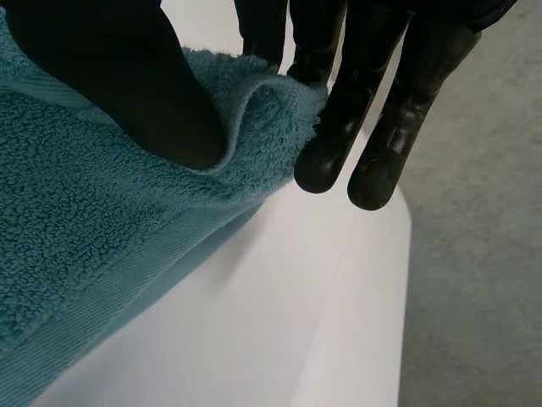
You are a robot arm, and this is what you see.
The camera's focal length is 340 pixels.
Camera-to-spot at pixel [506, 338] range, in centimeters?
Answer:
65.4 cm.
Where along the depth axis is the spot at pixel [424, 283], counting from the camera, in centimeters?
Answer:
67.0 cm.
Tell me how far into the scene the spot at pixel [517, 276] sits, measured from the camera. [centimeters]
Answer:
58.9 cm.
Is the spot at pixel [537, 320] less than 100 cm away from where the picture was taken?
Answer:
Yes.
